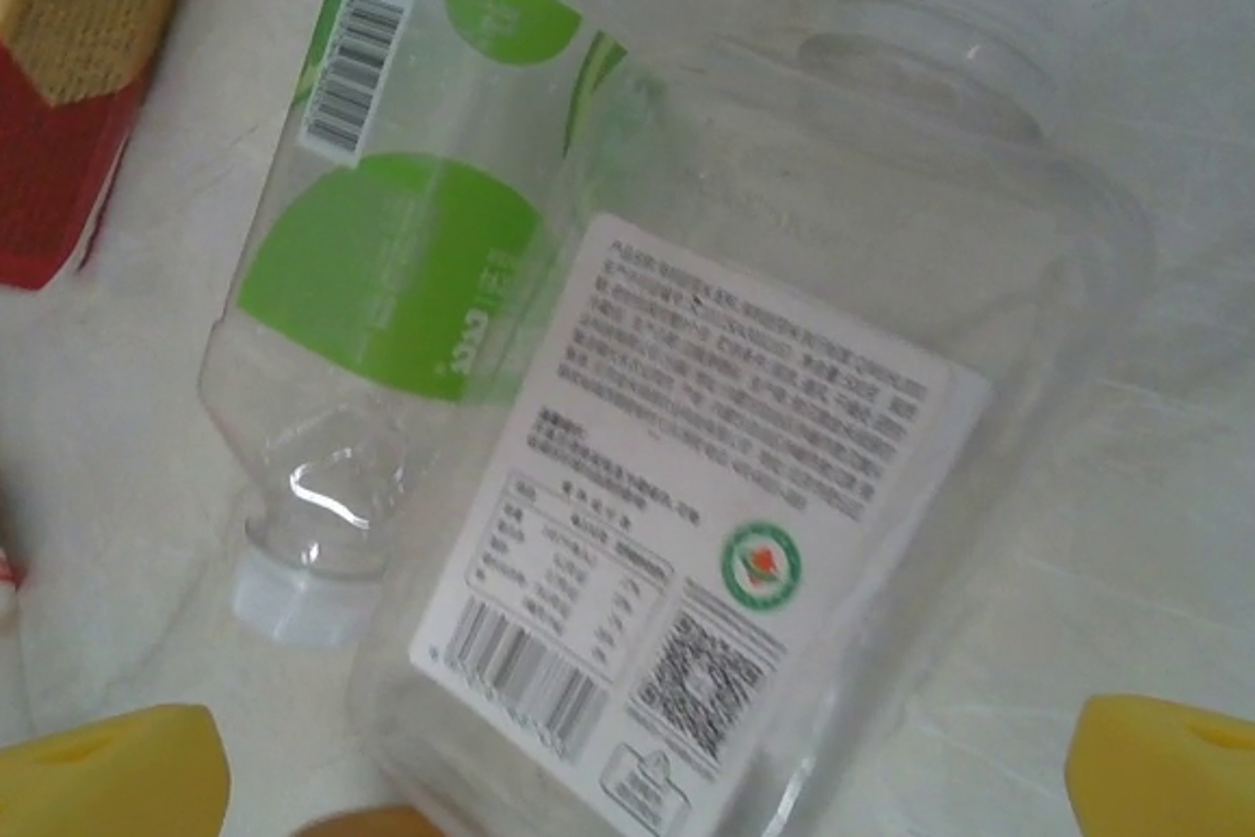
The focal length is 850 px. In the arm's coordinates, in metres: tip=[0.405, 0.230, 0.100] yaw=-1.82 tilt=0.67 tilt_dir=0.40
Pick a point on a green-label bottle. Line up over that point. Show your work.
Green-label bottle: pixel (412, 269)
Spot straight below the gripper: (742, 676)
Error right in the picture ≈ -0.056 m
Error up in the picture ≈ 0.065 m
Picture right, in the arm's axes = (cos(yaw), sin(yaw)) = (cos(-1.82), sin(-1.82)) = (-0.247, -0.969)
Picture up, in the arm's axes = (-sin(yaw), cos(yaw)) = (0.969, -0.247)
Move = error right × picture right + error up × picture up = -0.056 × (-0.247, -0.969) + 0.065 × (0.969, -0.247) = (0.077, 0.038) m
Goal = tip + move = (0.405, 0.230) + (0.077, 0.038) = (0.482, 0.268) m
Distance to move = √(0.077² + 0.038²) = 0.086 m
Lined up before moving (within 0.02 m)? 0.086 ≥ 0.02, so no
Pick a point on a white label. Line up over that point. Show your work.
White label: pixel (748, 486)
Spot straight below the gripper: (742, 676)
Error right in the picture ≈ 0.002 m
Error up in the picture ≈ 0.027 m
Picture right, in the arm's axes = (cos(yaw), sin(yaw)) = (cos(-1.82), sin(-1.82)) = (-0.247, -0.969)
Picture up, in the arm's axes = (-sin(yaw), cos(yaw)) = (0.969, -0.247)
Move = error right × picture right + error up × picture up = 0.002 × (-0.247, -0.969) + 0.027 × (0.969, -0.247) = (0.026, -0.009) m
Goal = tip + move = (0.405, 0.230) + (0.026, -0.009) = (0.431, 0.221) m
Distance to move = √(0.026² + (-0.009)²) = 0.028 m
Lined up before moving (within 0.02 m)? 0.028 ≥ 0.02, so no
